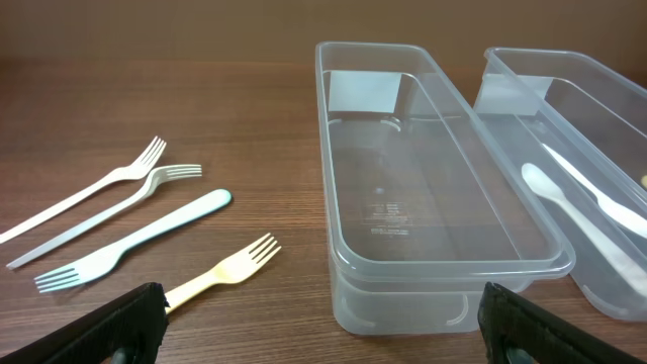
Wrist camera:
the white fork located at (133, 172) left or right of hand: Left.
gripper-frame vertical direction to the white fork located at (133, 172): Down.
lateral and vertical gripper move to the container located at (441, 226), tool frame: Right by 11.1 cm and down by 10.3 cm.
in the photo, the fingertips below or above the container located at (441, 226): Below.
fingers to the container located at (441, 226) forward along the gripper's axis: 19.2 cm.
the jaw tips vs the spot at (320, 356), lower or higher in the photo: Higher.
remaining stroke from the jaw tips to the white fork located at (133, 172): 23.7 cm.
